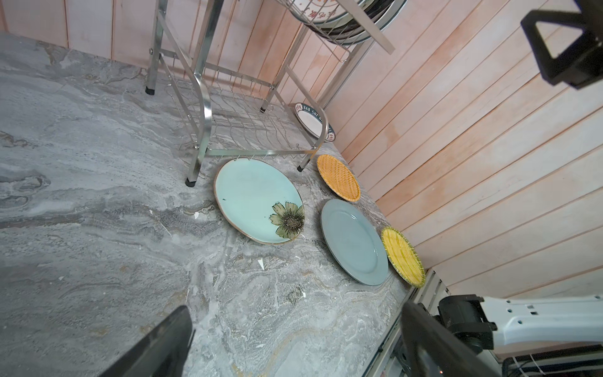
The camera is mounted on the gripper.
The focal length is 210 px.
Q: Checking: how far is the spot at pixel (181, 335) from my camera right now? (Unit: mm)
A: 86 millimetres
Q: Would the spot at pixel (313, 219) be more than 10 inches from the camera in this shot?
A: Yes
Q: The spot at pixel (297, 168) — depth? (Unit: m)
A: 0.586 metres
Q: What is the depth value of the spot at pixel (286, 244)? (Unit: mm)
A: 416 millimetres
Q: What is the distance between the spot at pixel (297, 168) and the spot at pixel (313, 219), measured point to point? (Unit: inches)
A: 5.8 inches
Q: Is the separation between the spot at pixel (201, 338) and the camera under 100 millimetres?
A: No
